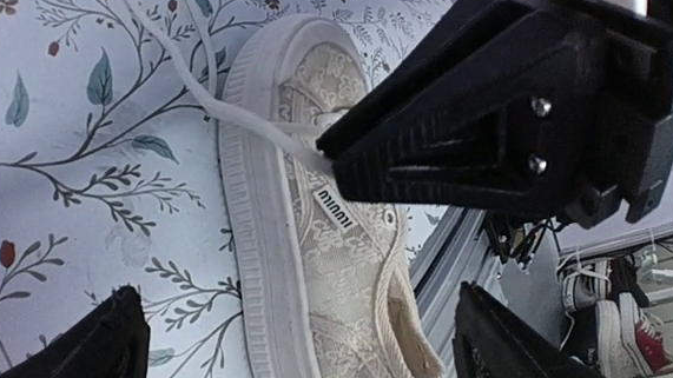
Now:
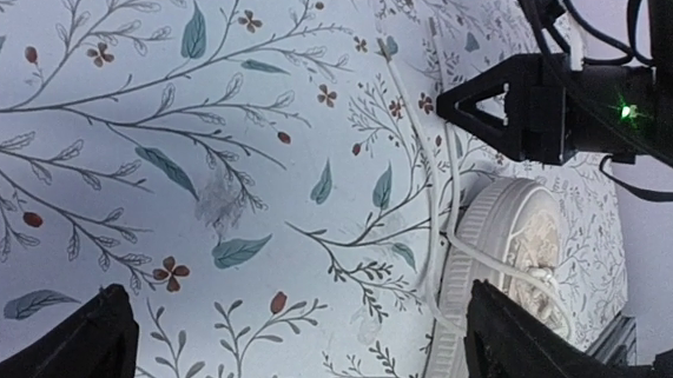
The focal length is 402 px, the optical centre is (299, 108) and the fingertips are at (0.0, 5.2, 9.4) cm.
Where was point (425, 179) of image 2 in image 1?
[160, 53]
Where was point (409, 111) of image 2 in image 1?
out of view
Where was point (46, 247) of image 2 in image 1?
out of view
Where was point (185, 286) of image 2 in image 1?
out of view
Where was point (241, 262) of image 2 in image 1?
out of view
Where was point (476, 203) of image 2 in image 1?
[237, 60]
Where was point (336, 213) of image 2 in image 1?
[44, 129]
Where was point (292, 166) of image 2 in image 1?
out of view
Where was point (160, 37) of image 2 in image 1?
out of view
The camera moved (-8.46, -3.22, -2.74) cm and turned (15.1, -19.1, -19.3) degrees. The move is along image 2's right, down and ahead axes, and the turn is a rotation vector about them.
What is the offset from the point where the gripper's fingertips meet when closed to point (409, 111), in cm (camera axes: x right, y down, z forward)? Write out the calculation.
In image 1: out of view, so can't triangulate
Estimated depth ≈ 27.4 cm
Right of the camera ≈ 7.7 cm
Down from the camera ≈ 0.2 cm
From the fingertips = (right, down, depth) - fingertips = (7.7, 0.2, 27.4) - (0.0, 5.2, 9.4) = (7.7, -5.0, 18.0) cm
If I closed now, would that point be between the fingertips? no
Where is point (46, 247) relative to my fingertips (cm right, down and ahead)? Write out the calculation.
In image 1: out of view, so can't triangulate
Estimated depth ≈ 13.1 cm
Right of the camera ≈ -10.0 cm
Down from the camera ≈ 5.5 cm
From the fingertips = (right, down, depth) - fingertips = (-10.0, 5.5, 13.1) - (0.0, 5.2, 9.4) = (-10.0, 0.3, 3.7) cm
If I closed now, would that point be between the fingertips? no
